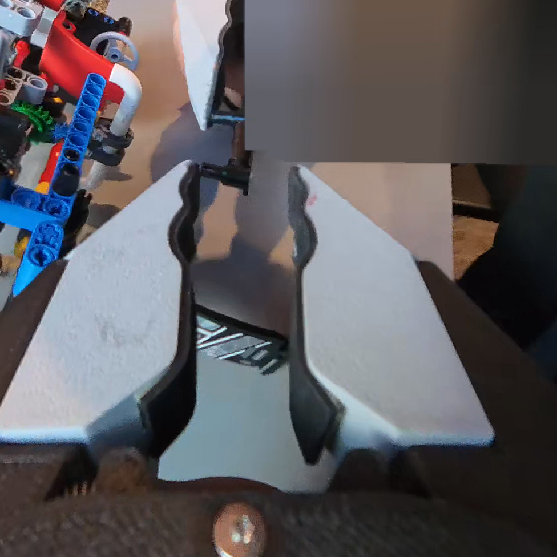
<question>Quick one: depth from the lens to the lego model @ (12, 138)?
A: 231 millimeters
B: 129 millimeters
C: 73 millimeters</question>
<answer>B</answer>
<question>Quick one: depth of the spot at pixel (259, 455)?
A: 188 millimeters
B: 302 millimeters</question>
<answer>A</answer>
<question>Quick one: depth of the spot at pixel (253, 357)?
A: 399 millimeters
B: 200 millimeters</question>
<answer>B</answer>
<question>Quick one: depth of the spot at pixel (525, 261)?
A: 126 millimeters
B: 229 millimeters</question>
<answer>B</answer>
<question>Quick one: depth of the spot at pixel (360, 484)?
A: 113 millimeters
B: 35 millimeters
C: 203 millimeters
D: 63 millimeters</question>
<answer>D</answer>
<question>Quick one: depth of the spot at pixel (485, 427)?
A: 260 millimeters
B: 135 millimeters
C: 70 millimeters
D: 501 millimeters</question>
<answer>C</answer>
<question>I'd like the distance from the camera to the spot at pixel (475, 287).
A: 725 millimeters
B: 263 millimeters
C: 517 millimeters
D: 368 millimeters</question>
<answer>B</answer>
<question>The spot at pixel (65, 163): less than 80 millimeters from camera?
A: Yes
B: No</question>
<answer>B</answer>
